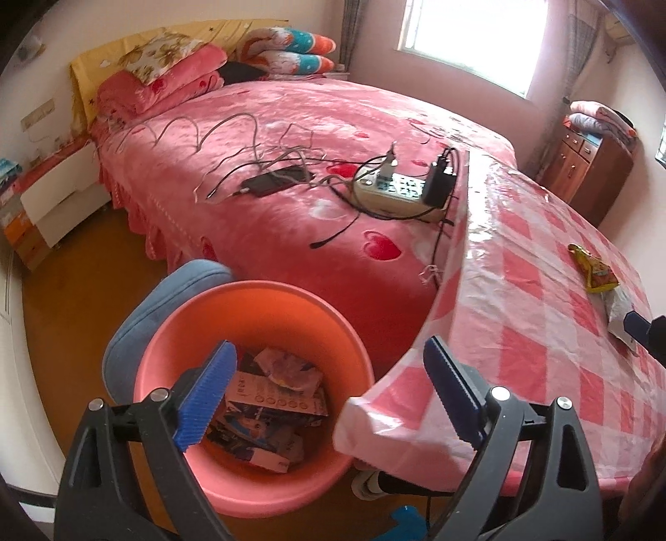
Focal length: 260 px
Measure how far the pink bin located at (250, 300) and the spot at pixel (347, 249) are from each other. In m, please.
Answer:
0.141 meters
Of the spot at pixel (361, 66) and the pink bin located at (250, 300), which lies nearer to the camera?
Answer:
The pink bin located at (250, 300)
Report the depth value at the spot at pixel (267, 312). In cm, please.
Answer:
28.3 centimeters
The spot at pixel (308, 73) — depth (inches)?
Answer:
60.3 inches
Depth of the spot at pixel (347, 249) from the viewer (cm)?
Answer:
33.2 centimeters
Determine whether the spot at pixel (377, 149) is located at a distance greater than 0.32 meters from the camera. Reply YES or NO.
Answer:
YES
